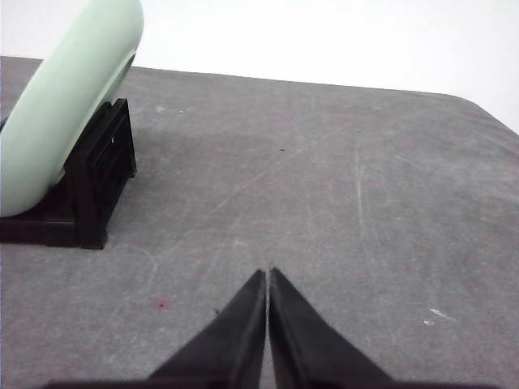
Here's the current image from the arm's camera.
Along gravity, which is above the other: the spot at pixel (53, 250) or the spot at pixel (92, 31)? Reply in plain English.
It's the spot at pixel (92, 31).
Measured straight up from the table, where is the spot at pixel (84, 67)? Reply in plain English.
It's 14 cm up.
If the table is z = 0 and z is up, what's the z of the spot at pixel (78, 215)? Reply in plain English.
It's 3 cm up.
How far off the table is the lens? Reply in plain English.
The camera is at 21 cm.
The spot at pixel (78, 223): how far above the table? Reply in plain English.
Its height is 2 cm.
